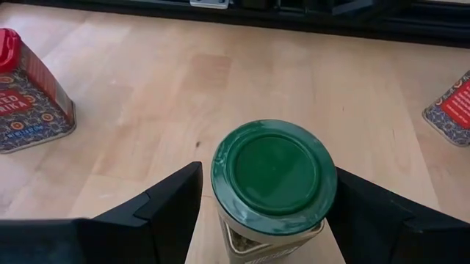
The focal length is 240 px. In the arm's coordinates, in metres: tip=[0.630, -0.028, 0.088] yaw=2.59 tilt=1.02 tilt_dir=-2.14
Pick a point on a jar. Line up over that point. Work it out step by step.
Jar: pixel (273, 192)
Where the gripper would land: (258, 175)
Error right in the image: about 0.001 m
Error up in the image: about -0.021 m
Image right, in the arm's axes = (cos(yaw), sin(yaw)) = (cos(2.59), sin(2.59)) = (-0.852, 0.524)
Image up, in the arm's axes = (-sin(yaw), cos(yaw)) = (-0.524, -0.852)
Move = error right * image right + error up * image up = 0.001 * (-0.852, 0.524) + (-0.021) * (-0.524, -0.852) = (0.010, 0.018) m
Goal = tip + move = (0.630, -0.028) + (0.010, 0.018) = (0.640, -0.010) m
Length of the move = sqrt(0.010^2 + 0.018^2) = 0.021 m
Lined up to begin with (within 0.02 m)? 0.021 >= 0.02, so no
